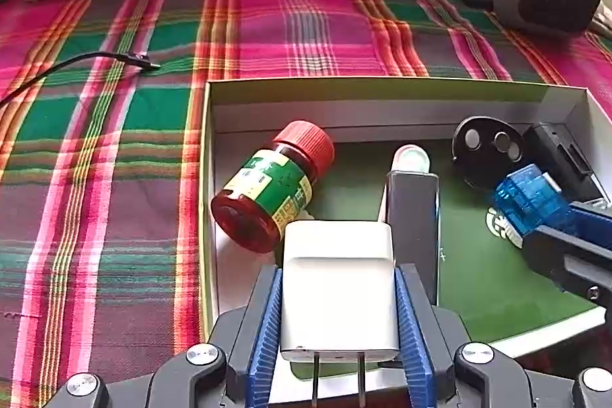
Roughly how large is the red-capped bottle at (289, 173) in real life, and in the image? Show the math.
True span: about 6.1 cm
Edges: (230, 237), (326, 134)
Span in the image = sqrt((326 - 230)^2 + (237 - 134)^2) = 141 px
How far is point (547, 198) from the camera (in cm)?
15.0
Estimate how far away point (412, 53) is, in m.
0.293
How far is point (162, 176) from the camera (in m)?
0.189
